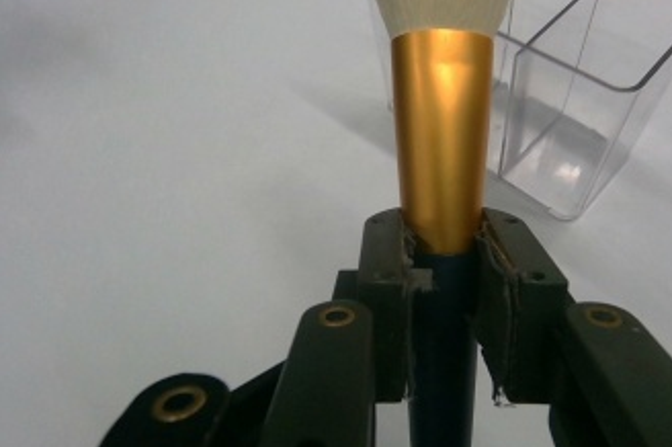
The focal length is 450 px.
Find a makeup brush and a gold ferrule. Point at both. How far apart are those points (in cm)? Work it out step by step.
Makeup brush: at (443, 17), depth ≈ 7.8 cm
Gold ferrule: at (443, 58), depth ≈ 8.0 cm
Difference across the image ≈ 0.7 cm
Depth difference = 8.0 - 7.8 = 0.2 cm
Straight-line distance = sqrt(difference across the image^2 + depth difference^2) = sqrt(0.7^2 + 0.2^2) = 0.7 cm
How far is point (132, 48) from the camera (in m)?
0.320
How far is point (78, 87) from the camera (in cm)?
30.6
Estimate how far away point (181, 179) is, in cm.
25.6
